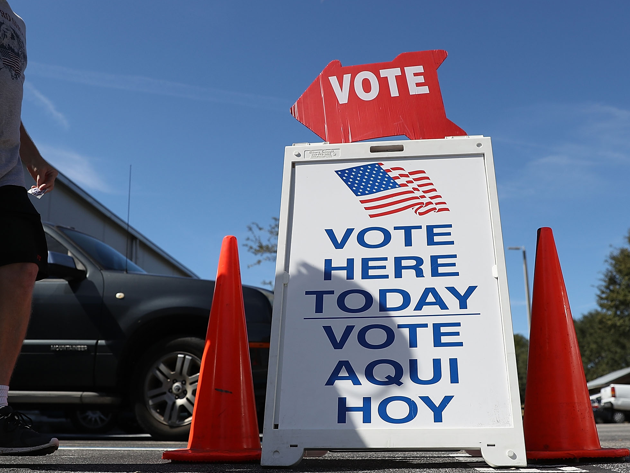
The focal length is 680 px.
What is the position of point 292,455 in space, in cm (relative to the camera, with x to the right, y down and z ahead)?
(-9, 85, 264)

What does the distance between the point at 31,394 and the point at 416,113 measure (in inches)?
144

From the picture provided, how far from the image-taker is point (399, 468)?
8.45ft

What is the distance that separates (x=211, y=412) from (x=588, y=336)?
165 ft

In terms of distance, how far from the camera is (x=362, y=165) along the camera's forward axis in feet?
10.4

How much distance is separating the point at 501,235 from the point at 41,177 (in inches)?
86.1

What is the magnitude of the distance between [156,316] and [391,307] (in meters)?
2.81

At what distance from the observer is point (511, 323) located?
2713 millimetres

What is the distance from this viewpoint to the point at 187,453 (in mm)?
2907

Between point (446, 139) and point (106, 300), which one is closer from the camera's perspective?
point (446, 139)

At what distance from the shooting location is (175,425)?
193 inches

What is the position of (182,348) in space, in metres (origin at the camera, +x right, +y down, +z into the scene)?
(-0.98, 0.83, 5.02)

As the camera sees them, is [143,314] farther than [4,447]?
Yes

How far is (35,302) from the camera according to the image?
207 inches

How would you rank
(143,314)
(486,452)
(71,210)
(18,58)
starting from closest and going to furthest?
(486,452) → (18,58) → (143,314) → (71,210)

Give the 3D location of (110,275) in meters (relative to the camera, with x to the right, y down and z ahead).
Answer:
(-1.63, 0.31, 5.42)

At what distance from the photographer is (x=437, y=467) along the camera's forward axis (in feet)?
8.54

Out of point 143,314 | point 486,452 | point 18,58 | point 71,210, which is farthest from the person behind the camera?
point 71,210

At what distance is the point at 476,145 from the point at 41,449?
2240 millimetres

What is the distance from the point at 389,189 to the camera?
3090mm

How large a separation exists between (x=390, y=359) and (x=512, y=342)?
1.57 feet

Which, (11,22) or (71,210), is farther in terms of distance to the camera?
(71,210)

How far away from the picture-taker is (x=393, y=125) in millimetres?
3280
